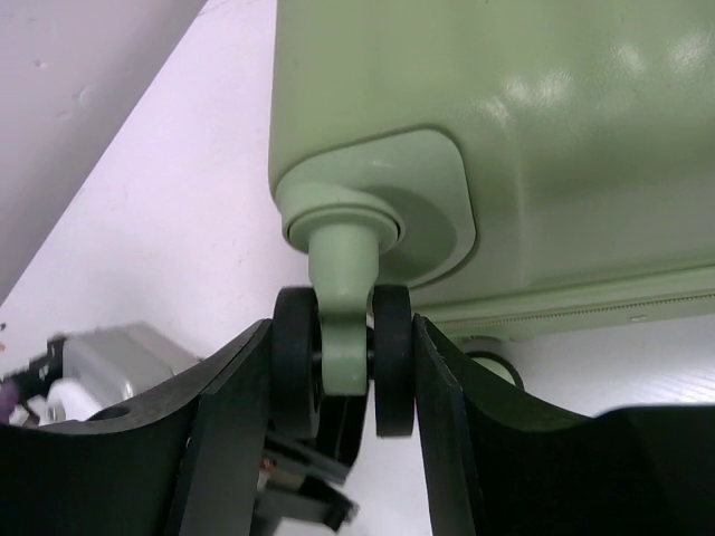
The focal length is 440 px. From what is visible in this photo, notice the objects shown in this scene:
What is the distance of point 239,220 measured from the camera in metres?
0.484

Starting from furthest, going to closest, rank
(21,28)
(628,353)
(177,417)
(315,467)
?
1. (21,28)
2. (628,353)
3. (315,467)
4. (177,417)

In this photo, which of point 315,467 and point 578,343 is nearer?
point 315,467

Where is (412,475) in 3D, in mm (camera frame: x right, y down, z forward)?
(41, 151, 324)

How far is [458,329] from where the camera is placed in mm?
277

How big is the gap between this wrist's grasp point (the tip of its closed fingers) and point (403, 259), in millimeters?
42

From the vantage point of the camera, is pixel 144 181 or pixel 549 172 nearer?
pixel 549 172

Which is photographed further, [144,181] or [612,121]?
[144,181]

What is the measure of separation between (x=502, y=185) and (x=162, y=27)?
0.690 meters

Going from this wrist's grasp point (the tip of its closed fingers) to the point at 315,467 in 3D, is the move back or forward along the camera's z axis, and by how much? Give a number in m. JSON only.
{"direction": "forward", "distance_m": 0.040}

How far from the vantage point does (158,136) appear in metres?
0.590

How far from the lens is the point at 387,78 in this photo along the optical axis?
13.7 cm

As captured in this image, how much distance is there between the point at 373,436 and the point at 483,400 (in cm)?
28.8

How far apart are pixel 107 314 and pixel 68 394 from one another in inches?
16.31

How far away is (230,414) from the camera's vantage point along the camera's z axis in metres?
0.091

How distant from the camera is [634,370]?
0.298m

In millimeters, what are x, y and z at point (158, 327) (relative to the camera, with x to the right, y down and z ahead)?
(-211, 60, 464)

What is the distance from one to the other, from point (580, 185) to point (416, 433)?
24.5cm

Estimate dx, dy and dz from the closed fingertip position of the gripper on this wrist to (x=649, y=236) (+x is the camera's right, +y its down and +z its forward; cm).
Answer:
(12.2, -3.3, 2.5)

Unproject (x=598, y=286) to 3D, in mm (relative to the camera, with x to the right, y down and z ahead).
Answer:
(115, 7, 209)

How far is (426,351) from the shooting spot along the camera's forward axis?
11.0 centimetres

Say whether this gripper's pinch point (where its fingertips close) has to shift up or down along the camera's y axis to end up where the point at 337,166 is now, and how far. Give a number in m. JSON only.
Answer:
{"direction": "up", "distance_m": 0.052}

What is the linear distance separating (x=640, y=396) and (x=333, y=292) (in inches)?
10.30

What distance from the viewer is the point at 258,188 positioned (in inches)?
19.42

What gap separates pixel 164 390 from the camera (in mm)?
87

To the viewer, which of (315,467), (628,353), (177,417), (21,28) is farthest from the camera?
(21,28)

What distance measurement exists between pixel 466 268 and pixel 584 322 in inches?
5.97
